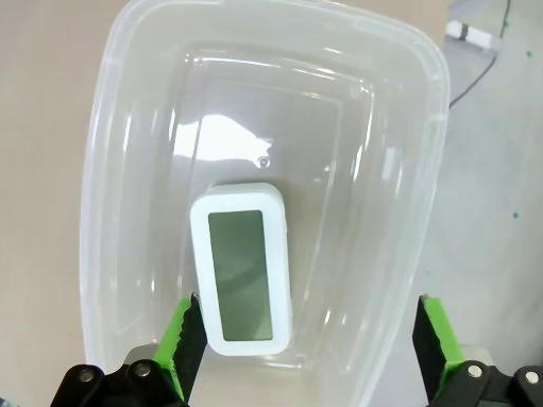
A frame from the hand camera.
Operator: Distance from camera: which is greater, the surface at x=354, y=316 or the surface at x=467, y=84?
Robot: surface at x=467, y=84
Operator: How far from the surface at x=506, y=247 is the surface at x=113, y=41? (in inches) Digits only.
Robot: 55.4
Operator: Looking at this photo, what's the depth of the surface at x=117, y=336? (in inches) Digits only.
Robot: 11.0
